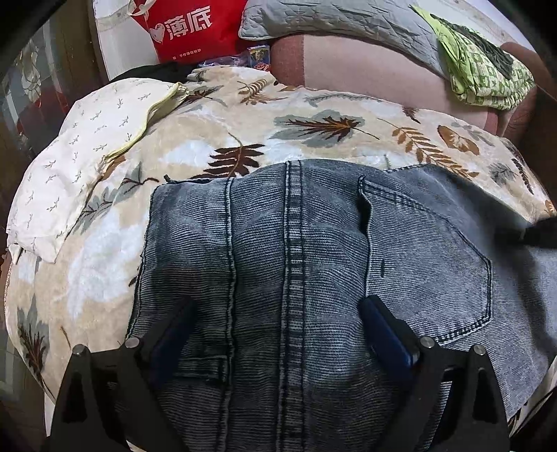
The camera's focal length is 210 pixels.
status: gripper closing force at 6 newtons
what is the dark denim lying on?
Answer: it's lying on a cream fabric with a leaf pattern.
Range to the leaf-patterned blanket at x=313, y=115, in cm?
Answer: 29.2 cm
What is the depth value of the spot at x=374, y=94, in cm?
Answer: 43.4 cm
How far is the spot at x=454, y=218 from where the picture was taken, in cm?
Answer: 14.4 cm
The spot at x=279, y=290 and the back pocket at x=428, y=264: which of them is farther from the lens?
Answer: the back pocket at x=428, y=264
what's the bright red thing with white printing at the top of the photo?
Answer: it looks like a red bag with white printing on it.
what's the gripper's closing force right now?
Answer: the gripper's closing force is 6 newtons.
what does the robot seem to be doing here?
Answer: handling or folding laundry
